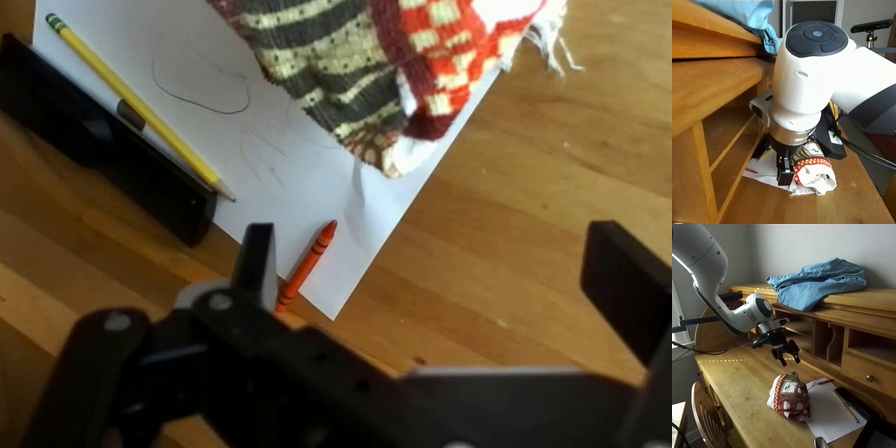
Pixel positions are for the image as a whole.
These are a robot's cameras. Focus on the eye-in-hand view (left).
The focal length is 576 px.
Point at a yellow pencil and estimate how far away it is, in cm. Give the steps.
Location: (141, 107)
Edge pixels: (47, 15), (233, 200)
Span in the image = √((233 - 47)² + (200 - 15)²) = 262 px
Actual span ≈ 18.1 cm
Depth = focal length × actual span / span in the image = 576 × 18.1 / 262 = 39.8 cm
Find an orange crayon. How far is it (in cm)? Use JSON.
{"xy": [308, 264], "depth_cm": 35.2}
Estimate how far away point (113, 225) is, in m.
0.426
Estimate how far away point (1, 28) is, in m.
0.424
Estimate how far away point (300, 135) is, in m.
0.322
